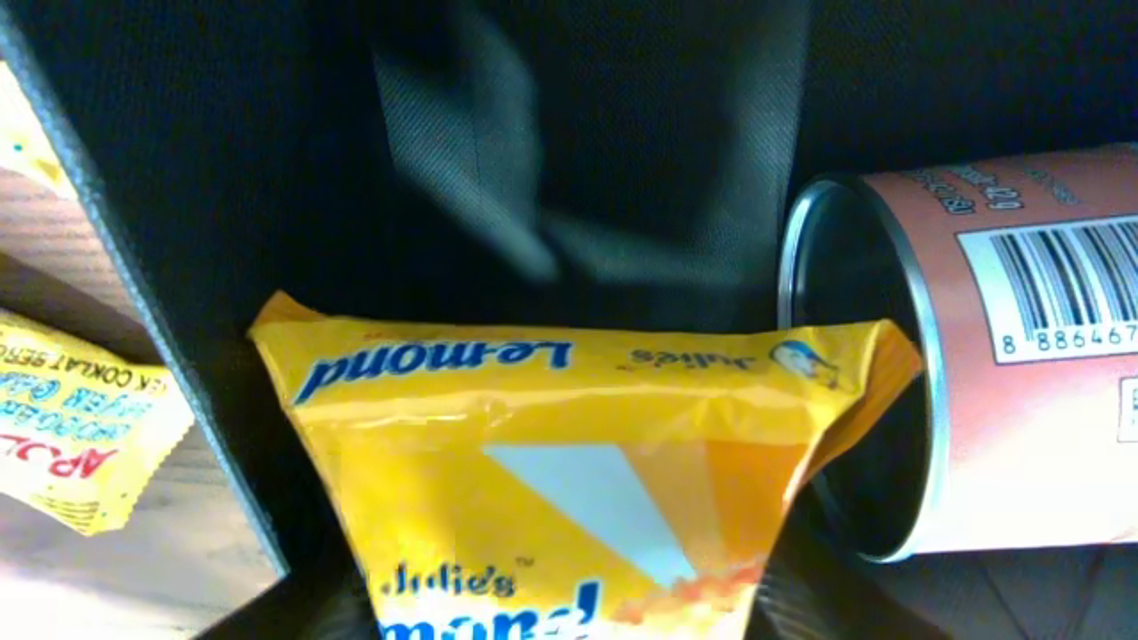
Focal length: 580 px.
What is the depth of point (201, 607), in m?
0.227
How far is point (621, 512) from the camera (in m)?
0.063
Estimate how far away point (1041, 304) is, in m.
0.074
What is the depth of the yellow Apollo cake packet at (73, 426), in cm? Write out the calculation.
Real size ≈ 4.3 cm
Edges: (44, 510), (101, 351)
Size in the image = √((101 − 44)² + (510 − 351)²) = 169 px
Distance from the camera = focal length × real size / size in the image = 580 × 4.3 / 169 = 14.8 cm
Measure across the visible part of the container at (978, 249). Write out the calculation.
Real size ≈ 5.8 cm
Edges: (952, 163), (984, 548)
Size in the image = √((984 − 952)² + (548 − 163)²) = 386 px
